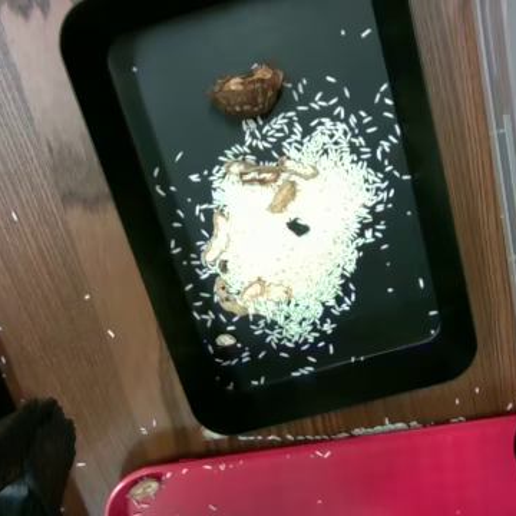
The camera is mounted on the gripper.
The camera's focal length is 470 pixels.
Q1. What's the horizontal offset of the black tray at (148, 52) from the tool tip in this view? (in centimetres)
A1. left 8.9

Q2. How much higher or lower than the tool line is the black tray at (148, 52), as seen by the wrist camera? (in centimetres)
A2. up 6.1

